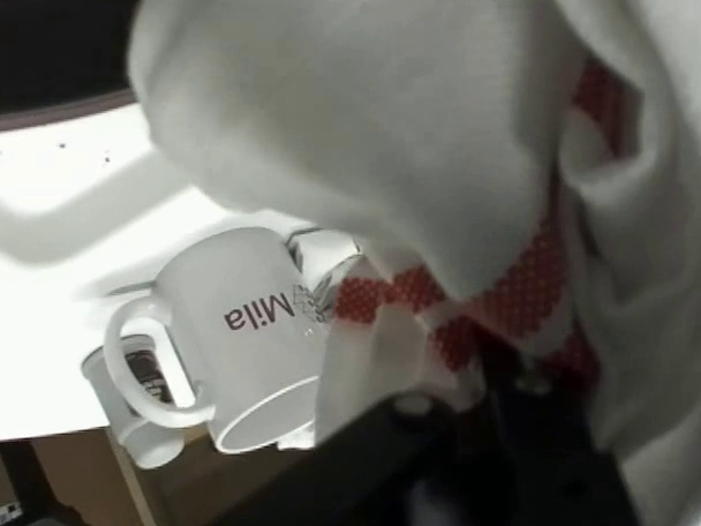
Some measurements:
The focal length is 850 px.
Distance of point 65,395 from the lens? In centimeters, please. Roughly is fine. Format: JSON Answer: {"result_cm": 54}
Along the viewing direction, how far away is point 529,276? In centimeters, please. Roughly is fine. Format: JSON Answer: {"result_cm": 13}
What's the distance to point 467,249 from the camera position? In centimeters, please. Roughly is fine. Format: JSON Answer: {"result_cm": 13}
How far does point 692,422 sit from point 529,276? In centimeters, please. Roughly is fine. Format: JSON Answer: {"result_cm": 3}
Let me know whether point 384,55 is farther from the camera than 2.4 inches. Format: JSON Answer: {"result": true}
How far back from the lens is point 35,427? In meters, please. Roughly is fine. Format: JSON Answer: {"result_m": 0.56}
